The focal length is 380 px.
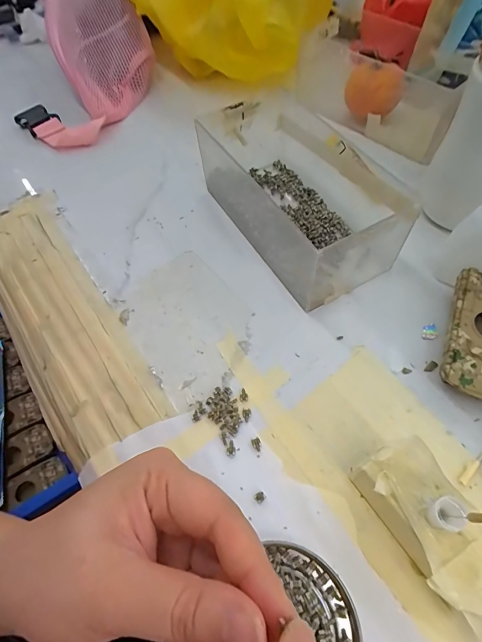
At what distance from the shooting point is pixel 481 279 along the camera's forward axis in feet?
0.901

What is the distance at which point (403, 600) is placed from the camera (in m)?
0.198

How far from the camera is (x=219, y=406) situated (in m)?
0.254

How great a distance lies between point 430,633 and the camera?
0.190 metres

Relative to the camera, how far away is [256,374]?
0.270 meters

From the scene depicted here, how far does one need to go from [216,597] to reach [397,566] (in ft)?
0.417

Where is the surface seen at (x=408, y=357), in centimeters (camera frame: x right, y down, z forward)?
(11.9, 2.6, 27.2)

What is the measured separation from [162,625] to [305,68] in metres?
0.507

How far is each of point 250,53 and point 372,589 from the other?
0.515 metres

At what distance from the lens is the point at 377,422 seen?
249 millimetres

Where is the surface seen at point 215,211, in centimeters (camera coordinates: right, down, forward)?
(-2.4, -10.4, 36.1)

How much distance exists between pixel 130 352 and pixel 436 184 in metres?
0.281

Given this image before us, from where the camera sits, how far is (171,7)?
426 mm

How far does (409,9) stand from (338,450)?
1.621ft

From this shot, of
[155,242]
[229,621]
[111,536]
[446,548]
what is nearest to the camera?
[229,621]

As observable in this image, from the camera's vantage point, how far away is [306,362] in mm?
274

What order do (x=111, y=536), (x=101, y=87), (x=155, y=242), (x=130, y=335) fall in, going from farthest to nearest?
1. (x=101, y=87)
2. (x=155, y=242)
3. (x=130, y=335)
4. (x=111, y=536)

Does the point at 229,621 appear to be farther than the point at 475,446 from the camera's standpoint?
No

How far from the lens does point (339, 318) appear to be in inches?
11.48

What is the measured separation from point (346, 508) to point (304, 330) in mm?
123

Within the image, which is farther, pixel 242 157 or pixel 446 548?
pixel 242 157

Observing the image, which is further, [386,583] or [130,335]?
[130,335]

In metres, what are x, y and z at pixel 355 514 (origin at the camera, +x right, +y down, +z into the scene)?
(0.066, 0.112, 0.221)
